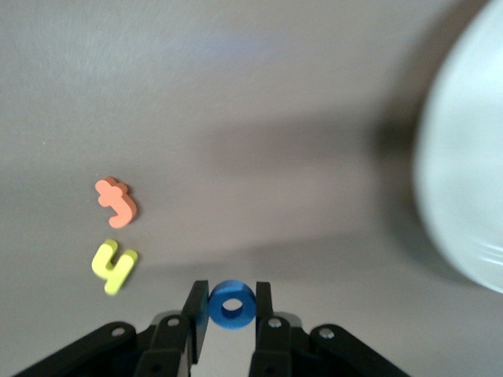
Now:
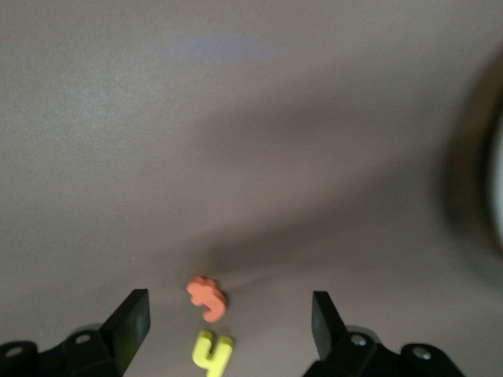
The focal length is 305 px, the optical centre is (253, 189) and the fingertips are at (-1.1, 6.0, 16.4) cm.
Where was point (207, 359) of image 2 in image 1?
[106, 268]
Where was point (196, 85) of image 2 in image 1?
out of view
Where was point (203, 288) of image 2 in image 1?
[112, 188]
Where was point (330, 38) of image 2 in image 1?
out of view
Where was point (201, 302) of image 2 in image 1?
[108, 204]
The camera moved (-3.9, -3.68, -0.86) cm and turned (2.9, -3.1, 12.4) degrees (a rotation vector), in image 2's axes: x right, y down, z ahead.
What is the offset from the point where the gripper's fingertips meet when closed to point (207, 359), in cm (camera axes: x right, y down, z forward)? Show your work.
Same point in image 1: (106, 268)
Lens distortion: small
With the camera's turn undone = (106, 268) rotated by (-2.9, 3.1, -12.4) degrees = (145, 311)
Disparity in x = 145 - 207 = -62 px
Pixels from centre = 145 - 253 = -108 px
Depth = (focal length * move right - pixels from centre * move ahead) / disparity = (305 * (-3.9) - (-108) * (-0.86)) / (-62) = (-1189.5 - 92.88) / (-62) = -1282.38 / (-62) = 20.7 cm
Right of the camera ~ -3.2 cm
Down from the camera ~ 11.7 cm
From the fingertips = (right, down, depth) - fingertips = (-3.2, 11.7, 20.7) - (-1.1, 6.0, 16.4) = (-2.1, 5.7, 4.3) cm
Between the fingers? no
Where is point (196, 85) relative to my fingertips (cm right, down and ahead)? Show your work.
Same point in image 1: out of view, so can't triangulate
Estimated depth ~ 16.7 cm
Right of the camera = (x - centre x) * depth / focal length = (196 - 253) * 16.7 / 305 = -3.1 cm
Down from the camera = (y - centre y) * depth / focal length = (85 - 189) * 16.7 / 305 = -5.7 cm
From the fingertips = (right, down, depth) - fingertips = (-3.1, -5.7, 16.7) - (-1.1, 6.0, 16.4) = (-2.0, -11.7, 0.3) cm
Between the fingers? no
